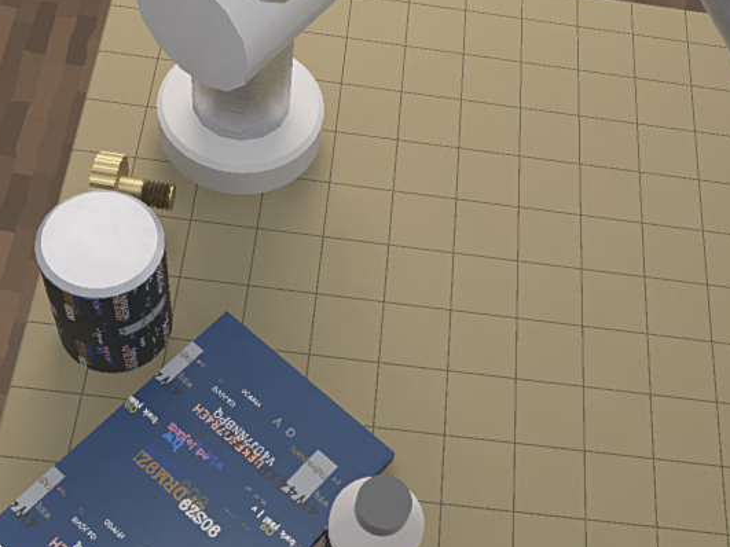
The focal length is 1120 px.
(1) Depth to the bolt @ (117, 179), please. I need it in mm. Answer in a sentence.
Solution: The bolt @ (117, 179) sits 766 millimeters from the camera.
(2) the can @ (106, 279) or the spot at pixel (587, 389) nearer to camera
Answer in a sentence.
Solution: When the can @ (106, 279) and the spot at pixel (587, 389) are compared by distance to the camera, the closer is the can @ (106, 279).
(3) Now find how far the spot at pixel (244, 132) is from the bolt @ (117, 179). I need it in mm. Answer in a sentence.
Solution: In the real scene, the bolt @ (117, 179) and the spot at pixel (244, 132) are separated by 93 millimeters, point to point.
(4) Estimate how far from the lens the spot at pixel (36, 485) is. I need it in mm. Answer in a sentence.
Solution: In this image, the depth of the spot at pixel (36, 485) is roughly 681 millimeters.
